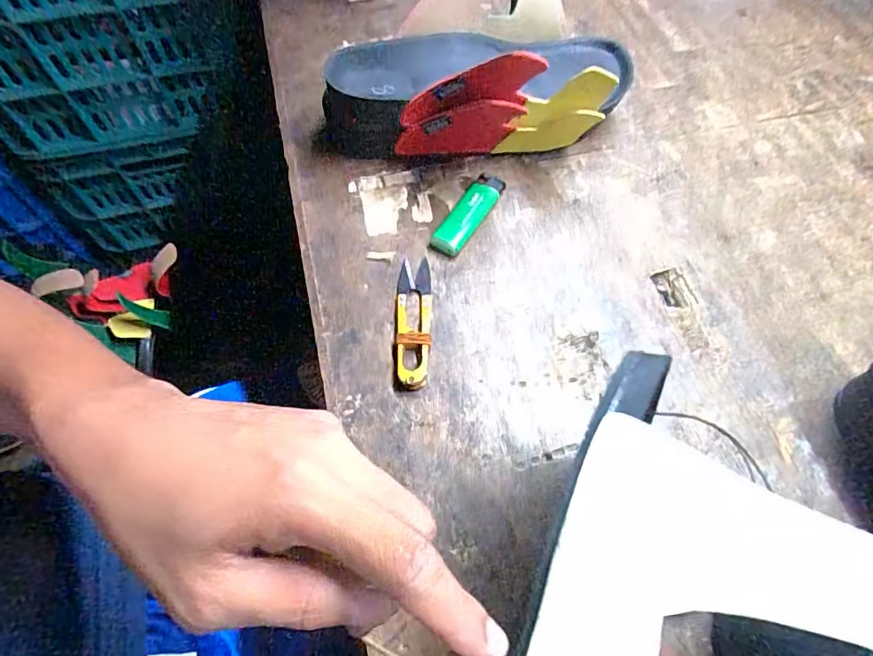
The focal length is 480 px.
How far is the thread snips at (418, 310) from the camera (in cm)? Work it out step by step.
Edges: (407, 260), (405, 390)
Real size ≈ 8.8 cm
Size in pixels = √((407 − 405)² + (390 − 260)²) = 130 px
Distance from the camera = focal length × real size / size in pixels = 480 × 8.8 / 130 = 32.5 cm
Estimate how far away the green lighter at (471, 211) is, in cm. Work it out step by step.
Edges: (495, 177), (438, 253)
Real size ≈ 7.3 cm
Size in pixels = √((495 − 438)² + (253 − 177)²) = 95 px
Distance from the camera = focal length × real size / size in pixels = 480 × 7.3 / 95 = 36.9 cm
